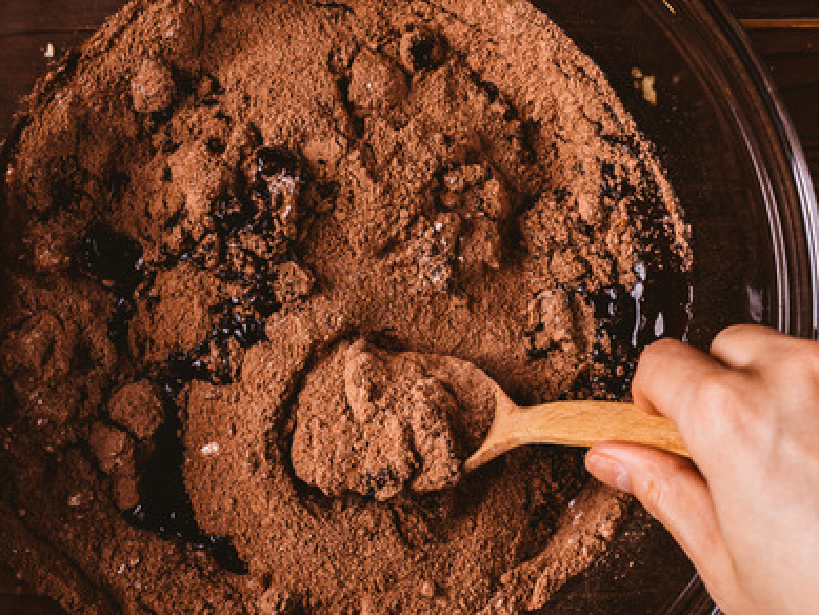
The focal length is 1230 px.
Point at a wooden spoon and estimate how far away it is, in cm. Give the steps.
Pixel: (552, 418)
Opposite edges: (415, 356), (687, 447)
Size in the image = √((687 − 415)² + (447 − 356)²) = 287 px
True size ≈ 8.2 cm
Depth = focal length × true size ÷ size in the image = 1230 × 8.2 ÷ 287 = 35.1 cm
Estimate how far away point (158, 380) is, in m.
0.369
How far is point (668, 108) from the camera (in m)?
0.399
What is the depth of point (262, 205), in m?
0.365
